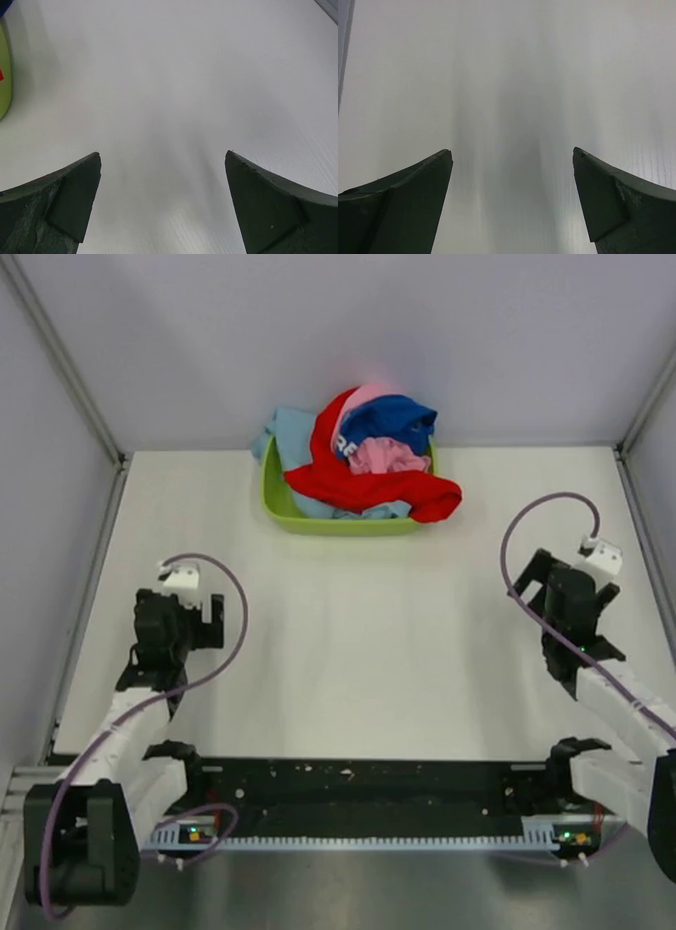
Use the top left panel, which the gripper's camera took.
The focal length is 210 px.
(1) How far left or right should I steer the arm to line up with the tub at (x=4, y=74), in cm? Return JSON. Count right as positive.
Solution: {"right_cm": -23.7}
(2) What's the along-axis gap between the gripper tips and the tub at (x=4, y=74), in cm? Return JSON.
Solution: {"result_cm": 17.4}
